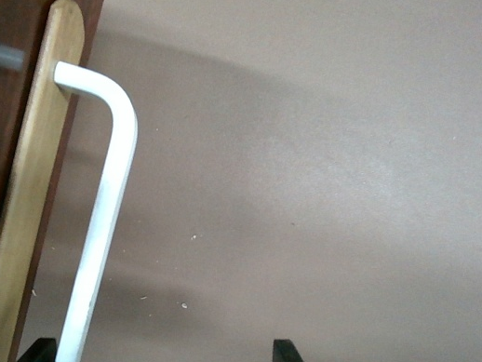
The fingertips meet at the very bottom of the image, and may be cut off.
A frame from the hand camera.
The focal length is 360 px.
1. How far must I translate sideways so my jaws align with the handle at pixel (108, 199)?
Left: 0.017 metres.
